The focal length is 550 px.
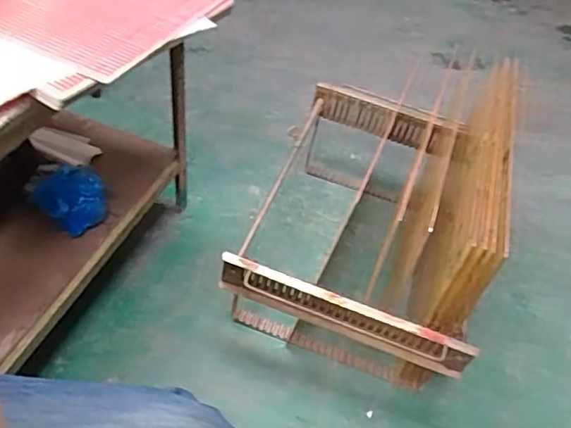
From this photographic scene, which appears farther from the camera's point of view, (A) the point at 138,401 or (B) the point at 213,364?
(B) the point at 213,364

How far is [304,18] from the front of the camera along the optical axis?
5.721 ft

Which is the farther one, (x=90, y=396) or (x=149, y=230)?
(x=149, y=230)

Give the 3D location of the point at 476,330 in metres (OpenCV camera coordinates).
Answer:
(0.384, 0.234, 1.109)

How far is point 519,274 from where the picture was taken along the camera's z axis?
119.0cm

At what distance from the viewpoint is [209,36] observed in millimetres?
1478

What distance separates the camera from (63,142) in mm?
1030

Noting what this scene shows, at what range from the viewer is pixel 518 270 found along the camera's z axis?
1192mm

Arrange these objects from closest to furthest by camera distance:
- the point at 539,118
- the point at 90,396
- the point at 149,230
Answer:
1. the point at 90,396
2. the point at 149,230
3. the point at 539,118

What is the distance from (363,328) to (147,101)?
0.799 metres

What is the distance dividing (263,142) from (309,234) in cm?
27.6

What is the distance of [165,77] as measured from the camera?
1.333 meters

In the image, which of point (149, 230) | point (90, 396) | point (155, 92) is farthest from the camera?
point (155, 92)

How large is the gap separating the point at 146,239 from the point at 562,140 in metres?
1.131

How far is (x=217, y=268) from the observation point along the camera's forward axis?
42.78 inches

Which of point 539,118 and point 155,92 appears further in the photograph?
point 539,118

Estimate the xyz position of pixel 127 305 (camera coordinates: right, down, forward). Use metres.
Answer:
(-0.292, 0.168, 1.018)

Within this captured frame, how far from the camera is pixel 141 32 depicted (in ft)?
2.248

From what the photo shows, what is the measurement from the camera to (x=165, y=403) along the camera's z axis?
467 mm

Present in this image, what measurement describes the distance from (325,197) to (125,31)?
67.4 centimetres

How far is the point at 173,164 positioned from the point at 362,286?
0.450m

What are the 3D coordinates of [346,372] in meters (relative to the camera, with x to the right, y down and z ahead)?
(0.110, 0.286, 1.000)

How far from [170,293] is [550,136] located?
110.5cm
